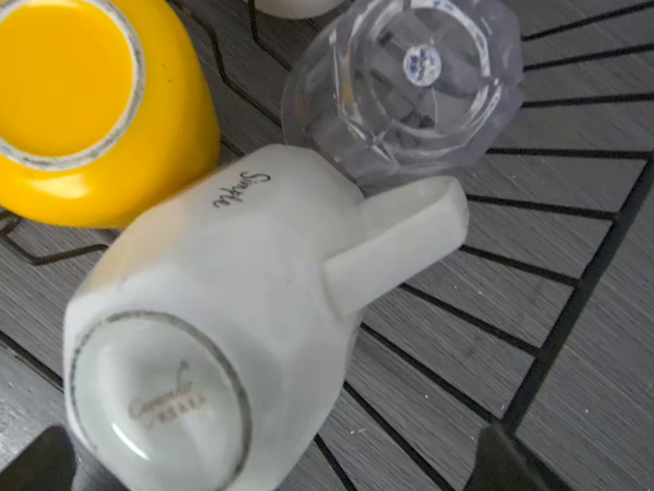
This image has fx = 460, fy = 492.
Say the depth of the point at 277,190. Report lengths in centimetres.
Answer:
13.1 cm.
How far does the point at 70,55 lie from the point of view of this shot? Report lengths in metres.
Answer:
0.119 m.
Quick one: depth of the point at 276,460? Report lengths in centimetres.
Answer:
11.0 cm.
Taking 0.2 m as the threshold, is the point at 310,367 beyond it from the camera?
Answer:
No.
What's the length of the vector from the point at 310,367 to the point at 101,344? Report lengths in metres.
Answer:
0.048 m.
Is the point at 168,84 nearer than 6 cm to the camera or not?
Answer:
No.
